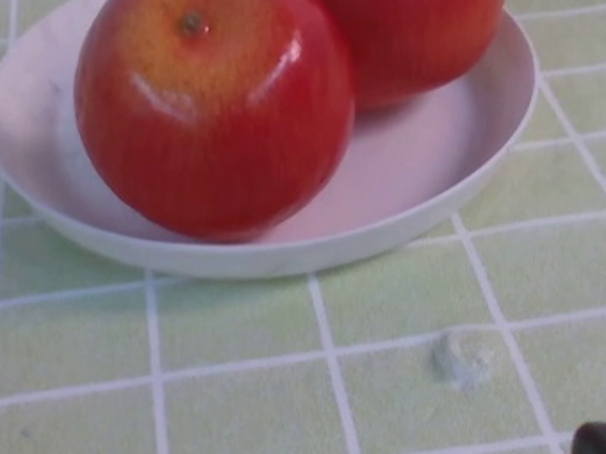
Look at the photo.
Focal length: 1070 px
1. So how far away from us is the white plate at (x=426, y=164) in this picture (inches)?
13.8 inches
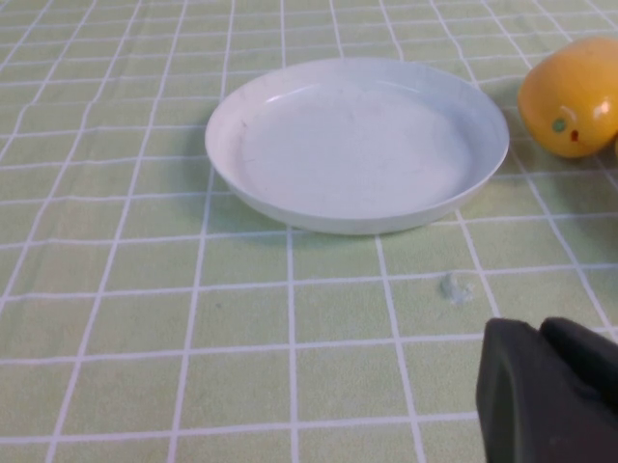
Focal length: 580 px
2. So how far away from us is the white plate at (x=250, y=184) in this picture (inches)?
13.9 inches
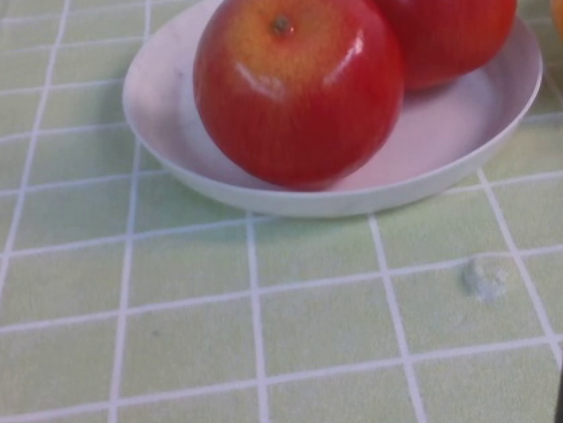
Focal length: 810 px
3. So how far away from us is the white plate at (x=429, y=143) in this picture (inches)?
13.5 inches
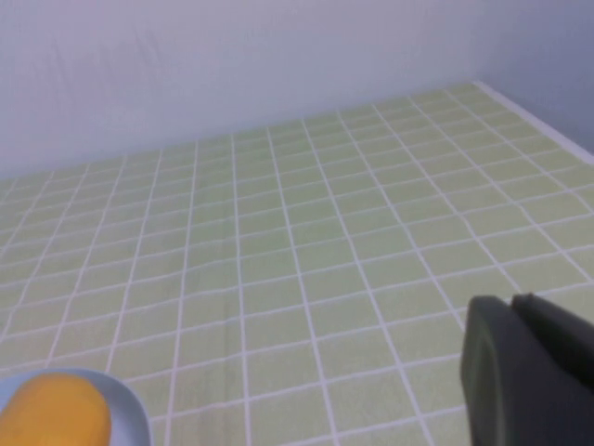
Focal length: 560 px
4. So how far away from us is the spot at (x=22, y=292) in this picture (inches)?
20.5 inches
